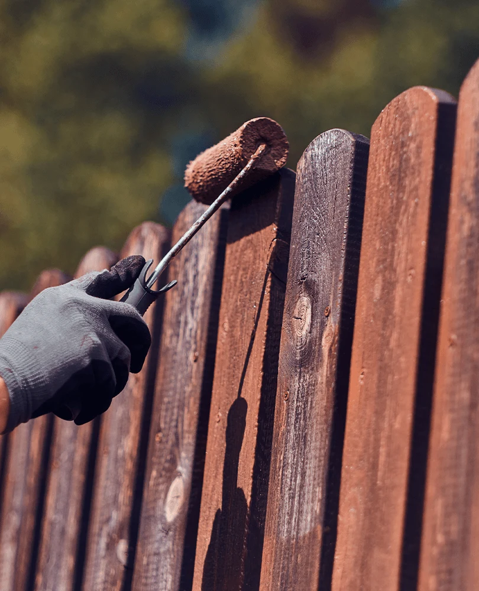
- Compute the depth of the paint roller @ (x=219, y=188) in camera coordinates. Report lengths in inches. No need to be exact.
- 52 in
